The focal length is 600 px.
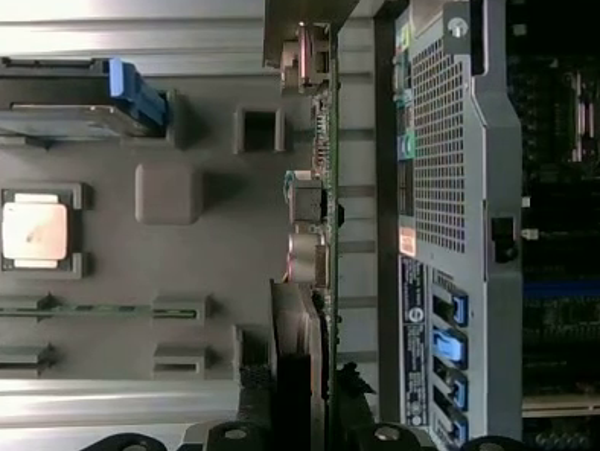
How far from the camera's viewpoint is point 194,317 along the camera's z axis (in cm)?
39.6

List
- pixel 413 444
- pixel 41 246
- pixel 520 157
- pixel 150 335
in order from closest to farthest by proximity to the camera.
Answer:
pixel 413 444
pixel 520 157
pixel 41 246
pixel 150 335

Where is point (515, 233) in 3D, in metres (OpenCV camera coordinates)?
(0.094, 0.004, 0.266)

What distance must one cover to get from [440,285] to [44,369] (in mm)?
269

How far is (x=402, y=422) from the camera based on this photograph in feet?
1.387

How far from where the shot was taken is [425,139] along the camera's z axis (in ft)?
1.154

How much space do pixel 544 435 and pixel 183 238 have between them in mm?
287

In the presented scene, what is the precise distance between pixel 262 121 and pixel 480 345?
194 mm

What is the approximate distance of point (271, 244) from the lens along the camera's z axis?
42.3 cm

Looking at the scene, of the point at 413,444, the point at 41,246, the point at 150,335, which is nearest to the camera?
the point at 413,444

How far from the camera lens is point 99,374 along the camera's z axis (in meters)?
0.416

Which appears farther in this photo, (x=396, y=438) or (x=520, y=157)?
(x=520, y=157)

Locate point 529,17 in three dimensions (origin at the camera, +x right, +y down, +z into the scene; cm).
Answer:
(15.6, -14.1, 40.8)

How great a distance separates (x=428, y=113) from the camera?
13.50 inches

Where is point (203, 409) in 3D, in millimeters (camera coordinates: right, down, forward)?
(-69, 131, 430)

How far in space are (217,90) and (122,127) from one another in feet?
0.348

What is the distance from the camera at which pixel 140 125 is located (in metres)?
0.330

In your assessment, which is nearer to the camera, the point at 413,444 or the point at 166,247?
the point at 413,444

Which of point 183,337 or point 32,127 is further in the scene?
point 183,337

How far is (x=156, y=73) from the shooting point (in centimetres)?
41.3

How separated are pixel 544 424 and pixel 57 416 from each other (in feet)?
1.129

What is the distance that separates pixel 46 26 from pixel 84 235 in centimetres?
14.9

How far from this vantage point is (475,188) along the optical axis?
27.3cm
